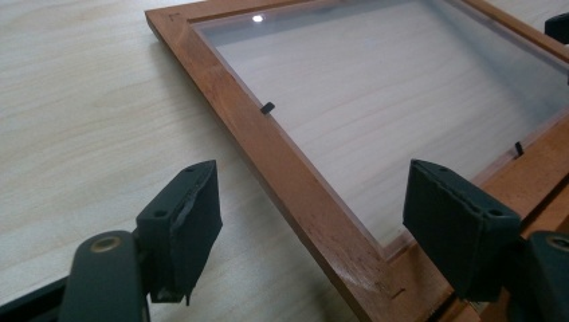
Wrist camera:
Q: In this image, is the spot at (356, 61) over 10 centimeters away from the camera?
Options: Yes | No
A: Yes
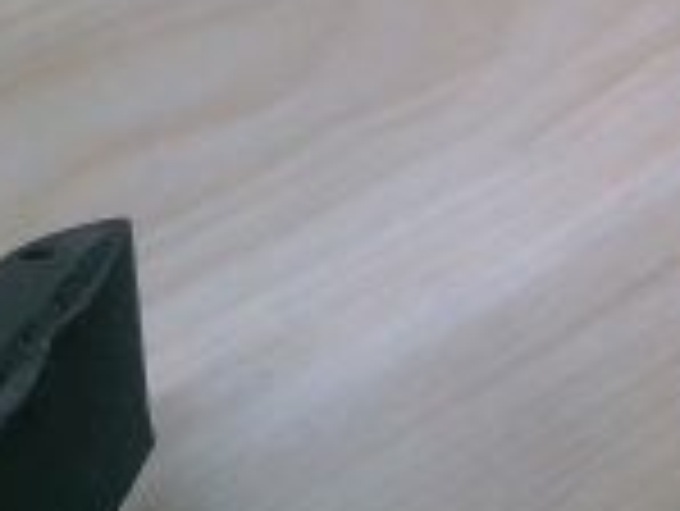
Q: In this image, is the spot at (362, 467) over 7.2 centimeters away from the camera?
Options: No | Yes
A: Yes
